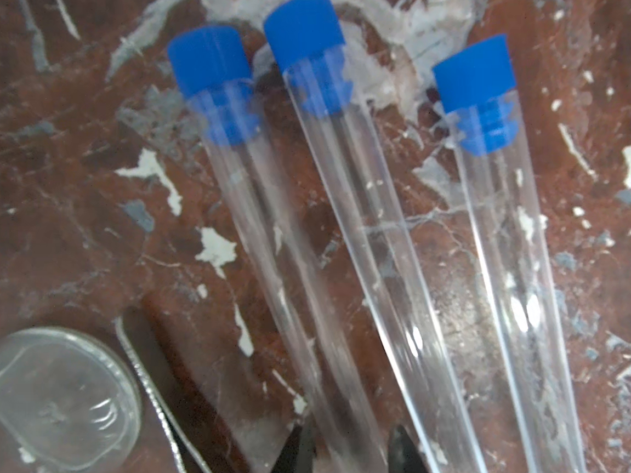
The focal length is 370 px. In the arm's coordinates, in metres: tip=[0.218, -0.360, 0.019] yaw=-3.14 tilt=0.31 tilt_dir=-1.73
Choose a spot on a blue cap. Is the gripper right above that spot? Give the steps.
Blue cap: pixel (302, 27)
Where the gripper would land: (344, 423)
Gap right in the image ≈ -0.009 m
Gap up in the image ≈ 0.094 m
Image right, in the arm's axes = (cos(yaw), sin(yaw)) = (cos(-3.14), sin(-3.14)) = (-1.000, -0.002)
Image up, in the arm's axes = (-sin(yaw), cos(yaw)) = (0.002, -1.000)
Move = gap right × image right + gap up × image up = -0.009 × (-1.000, -0.002) + 0.094 × (0.002, -1.000) = (0.009, -0.094) m
Target = tip + move = (0.218, -0.360) + (0.009, -0.094) = (0.227, -0.454) m
Distance to move = √(0.009² + (-0.094)²) = 0.094 m
Lined up (within 0.02 m)? 0.094 ≥ 0.02, so no
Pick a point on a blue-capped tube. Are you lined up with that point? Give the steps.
Blue-capped tube: pixel (473, 75)
Where the gripper would land: (344, 423)
Gap right in the image ≈ 0.027 m
Gap up in the image ≈ 0.084 m
Image right, in the arm's axes = (cos(yaw), sin(yaw)) = (cos(-3.14), sin(-3.14)) = (-1.000, -0.002)
Image up, in the arm's axes = (-sin(yaw), cos(yaw)) = (0.002, -1.000)
Move = gap right × image right + gap up × image up = 0.027 × (-1.000, -0.002) + 0.084 × (0.002, -1.000) = (-0.027, -0.084) m
Target = tip + move = (0.218, -0.360) + (-0.027, -0.084) = (0.191, -0.444) m
Distance to move = √((-0.027)² + (-0.084)²) = 0.088 m
Lined up (within 0.02 m)? 0.088 ≥ 0.02, so no
